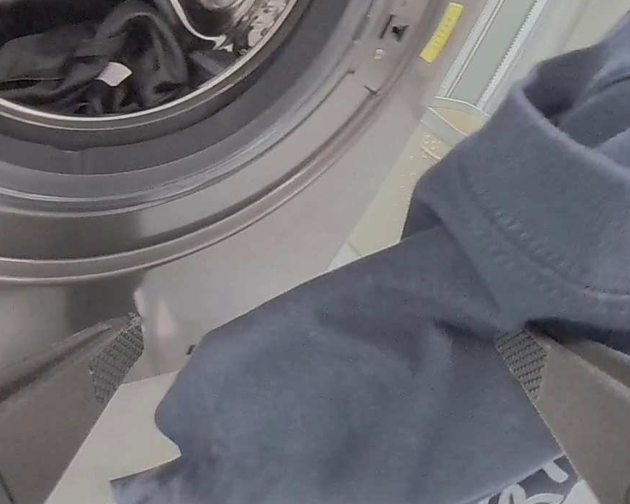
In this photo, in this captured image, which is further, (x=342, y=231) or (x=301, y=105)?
(x=342, y=231)

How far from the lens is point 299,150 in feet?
0.94

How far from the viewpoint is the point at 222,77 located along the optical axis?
278 mm

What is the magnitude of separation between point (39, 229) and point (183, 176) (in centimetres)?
10.1

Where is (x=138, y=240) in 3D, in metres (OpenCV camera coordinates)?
(-0.130, -0.004, 0.269)

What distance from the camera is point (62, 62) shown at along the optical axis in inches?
9.69

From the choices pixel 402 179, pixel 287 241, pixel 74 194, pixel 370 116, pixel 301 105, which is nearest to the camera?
pixel 74 194

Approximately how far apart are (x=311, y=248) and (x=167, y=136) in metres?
0.20

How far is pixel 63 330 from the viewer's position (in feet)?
0.96

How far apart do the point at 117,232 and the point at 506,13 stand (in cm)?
200.6

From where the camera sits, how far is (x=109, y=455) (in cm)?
37.9

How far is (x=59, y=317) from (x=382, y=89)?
1.055 ft

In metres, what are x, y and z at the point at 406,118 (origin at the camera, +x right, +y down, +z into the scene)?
(0.085, -0.120, 0.327)

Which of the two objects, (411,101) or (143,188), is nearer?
(143,188)

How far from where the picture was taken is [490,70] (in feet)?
5.49

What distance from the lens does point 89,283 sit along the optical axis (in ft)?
0.87

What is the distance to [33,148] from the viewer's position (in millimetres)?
201

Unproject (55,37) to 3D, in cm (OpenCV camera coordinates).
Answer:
(-23.8, -17.6, 25.7)

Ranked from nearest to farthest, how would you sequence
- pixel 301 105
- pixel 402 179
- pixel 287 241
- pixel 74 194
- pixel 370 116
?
pixel 74 194, pixel 301 105, pixel 370 116, pixel 287 241, pixel 402 179

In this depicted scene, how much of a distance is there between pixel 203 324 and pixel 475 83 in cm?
189.4

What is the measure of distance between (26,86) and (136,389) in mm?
357

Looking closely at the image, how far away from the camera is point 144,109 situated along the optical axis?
27.0 centimetres

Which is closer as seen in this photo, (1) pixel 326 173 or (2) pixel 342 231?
(1) pixel 326 173
